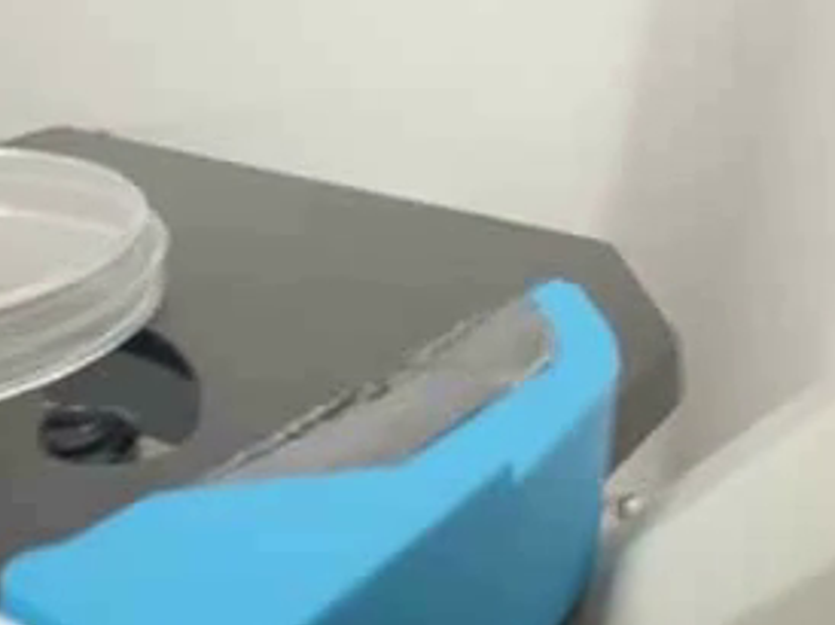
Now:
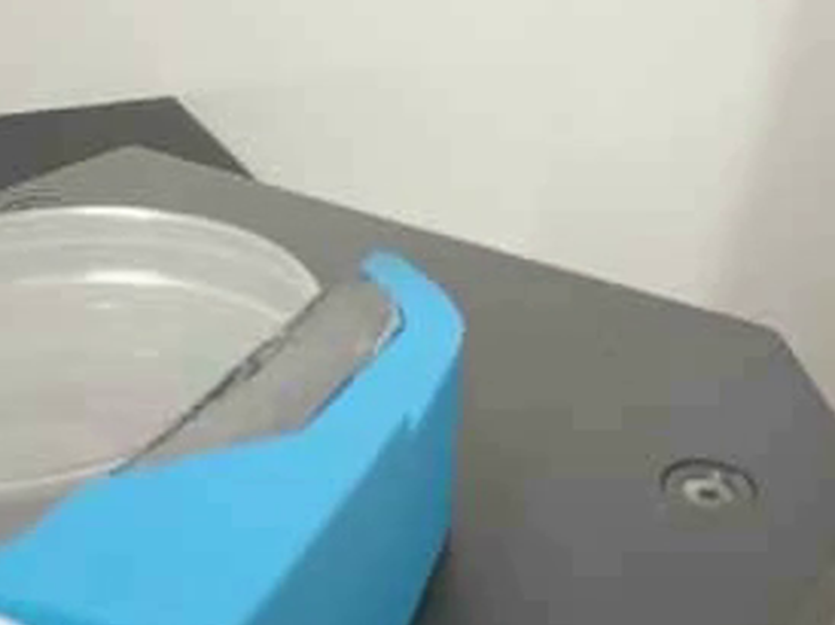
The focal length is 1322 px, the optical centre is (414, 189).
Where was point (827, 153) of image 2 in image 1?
[700, 76]
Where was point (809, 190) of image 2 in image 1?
[686, 111]
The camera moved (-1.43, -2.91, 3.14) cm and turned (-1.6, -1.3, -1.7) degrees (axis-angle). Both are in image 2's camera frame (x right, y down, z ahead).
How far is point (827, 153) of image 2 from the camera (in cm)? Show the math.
Match in image 1: (700, 76)
Lens distortion: small
With the camera's turn undone = (700, 76) rotated by (1.6, 1.3, 1.7) degrees = (736, 47)
Shift in y = 47 − 153 = -106 px
Pixels from centre = 47 − 189 = -142 px
Depth = (focal length × move down − pixels from centre × move ahead) / shift = (1322 × (-2.91) − (-142) × 3.14) / (-106) = (-3847.02 − (-445.88)) / (-106) = -3401.14 / (-106) = 32.1 cm
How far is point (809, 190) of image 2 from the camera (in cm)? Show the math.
Match in image 1: (686, 111)
Lens distortion: small
With the camera's turn undone = (686, 111) rotated by (1.6, 1.3, 1.7) degrees = (721, 82)
Shift in y = 82 − 190 = -108 px
Pixels from centre = 82 − 189 = -107 px
Depth = (focal length × move down − pixels from centre × move ahead) / shift = (1322 × (-2.91) − (-107) × 3.14) / (-108) = (-3847.02 − (-335.98)) / (-108) = -3511.04 / (-108) = 32.5 cm
